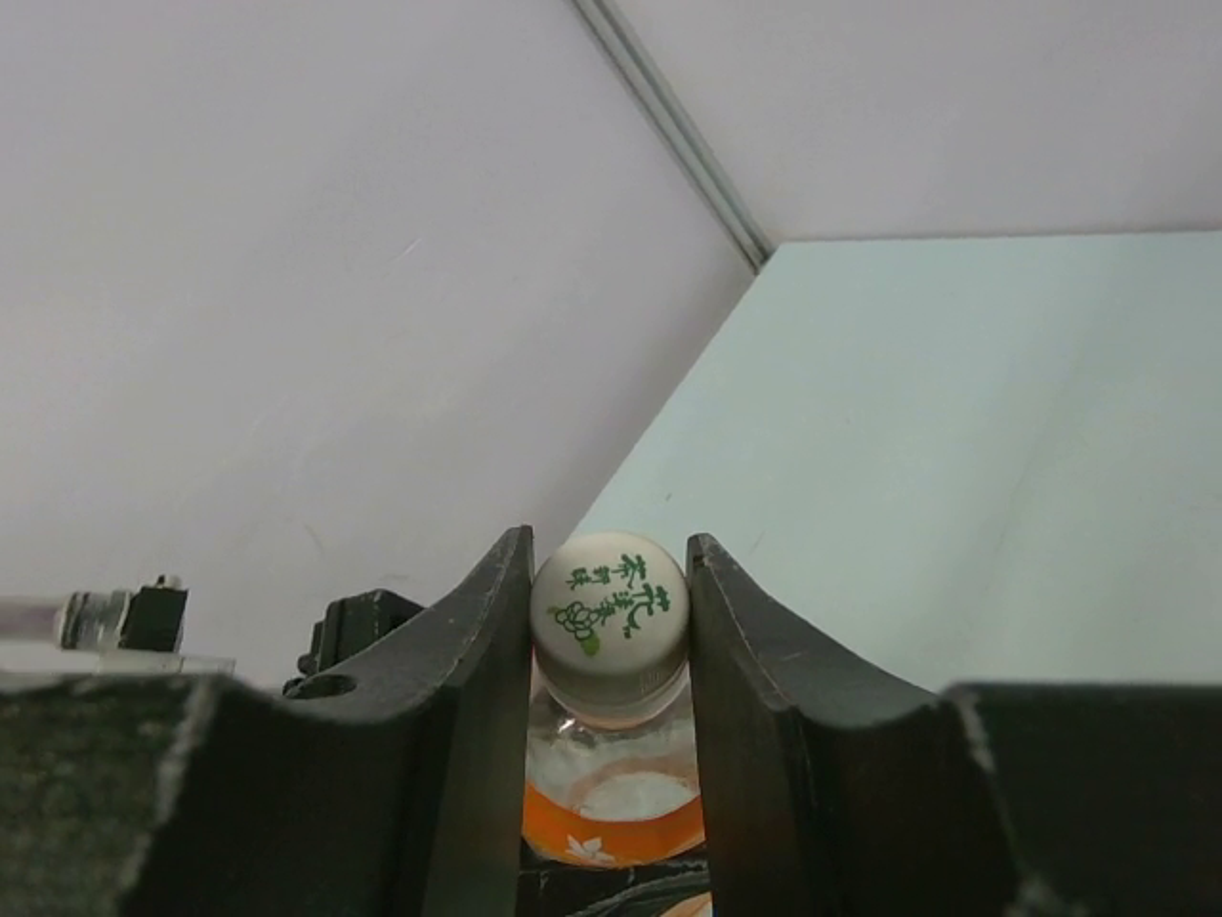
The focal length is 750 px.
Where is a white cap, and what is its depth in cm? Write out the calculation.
Position in the image: (608, 597)
Opposite edges: (610, 533), (610, 719)
Span in pixels = 719 - 533 = 186 px
Physical span ~ 3.2 cm
Distance from the camera = focal length * physical span / span in pixels = 750 * 3.2 / 186 = 12.9 cm
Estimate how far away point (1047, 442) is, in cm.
56.7
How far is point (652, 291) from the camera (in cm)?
92.2
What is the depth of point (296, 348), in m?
0.709
